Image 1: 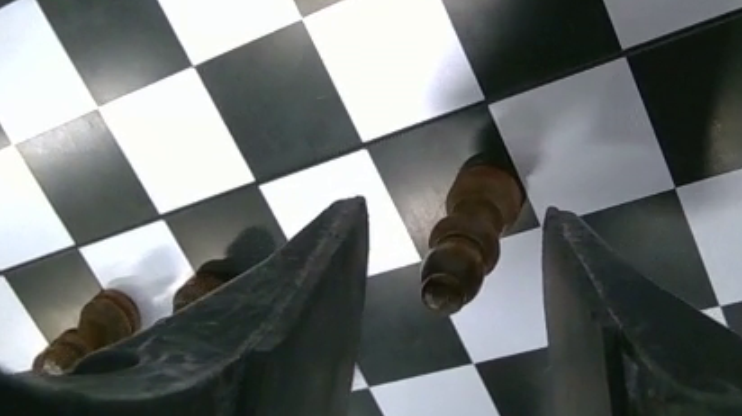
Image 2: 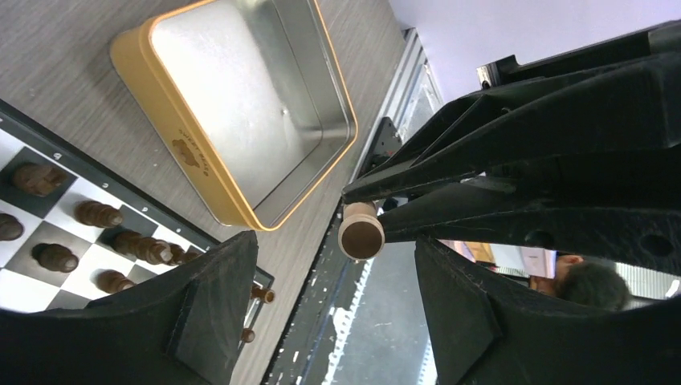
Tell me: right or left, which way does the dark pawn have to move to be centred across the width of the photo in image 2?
right

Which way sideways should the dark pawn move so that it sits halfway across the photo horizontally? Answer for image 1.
left

